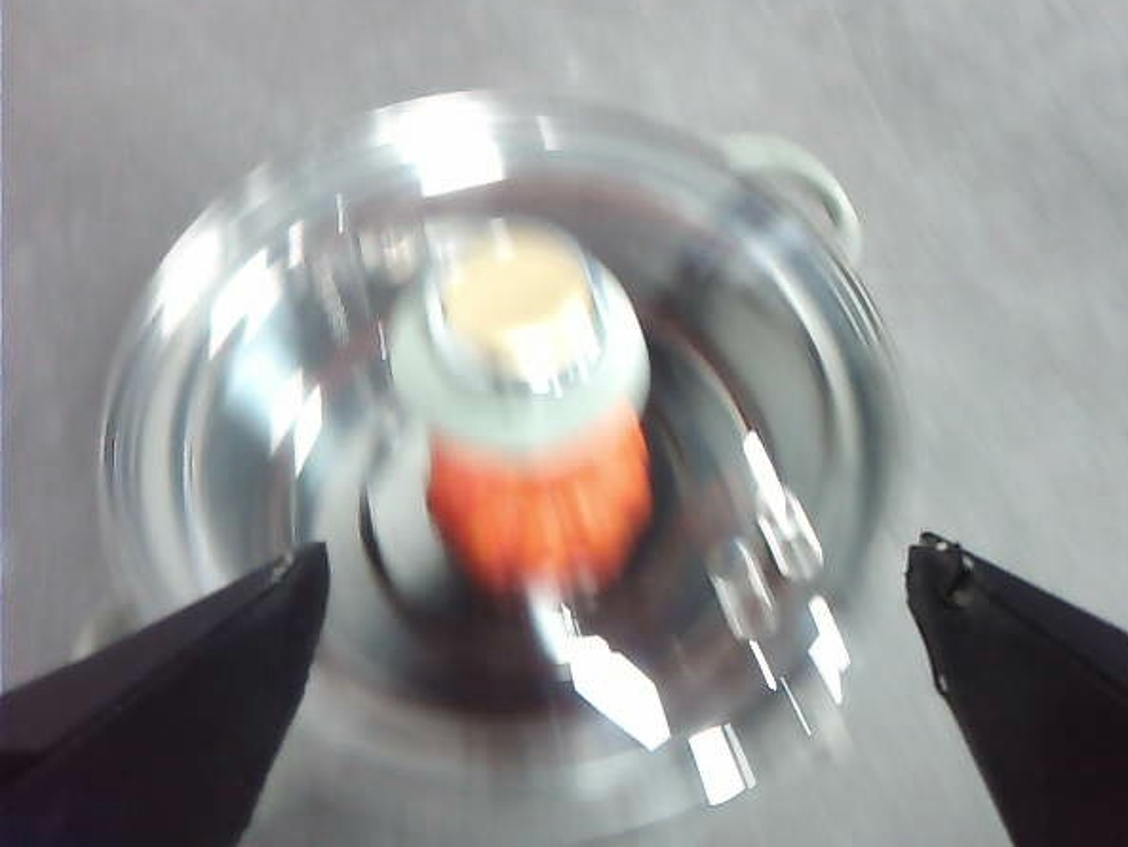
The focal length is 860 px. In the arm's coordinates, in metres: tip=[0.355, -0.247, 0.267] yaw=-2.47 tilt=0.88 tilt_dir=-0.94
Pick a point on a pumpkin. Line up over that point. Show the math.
Pumpkin: at (541, 497)
Where the gripper would land: (601, 713)
Gap right in the image ~ -0.019 m
Gap up in the image ~ 0.063 m
Image right, in the arm's axes = (cos(yaw), sin(yaw)) = (cos(-2.47), sin(-2.47)) = (-0.783, -0.622)
Image up, in the arm's axes = (-sin(yaw), cos(yaw)) = (0.622, -0.783)
Move = gap right * image right + gap up * image up = -0.019 * (-0.783, -0.622) + 0.063 * (0.622, -0.783) = (0.054, -0.038) m
Goal = tip + move = (0.355, -0.247) + (0.054, -0.038) = (0.409, -0.285) m
Distance to move = sqrt(0.054**2 + (-0.038)**2) = 0.066 m
Lined up to begin with (within 0.02 m)? 0.066 >= 0.02, so no
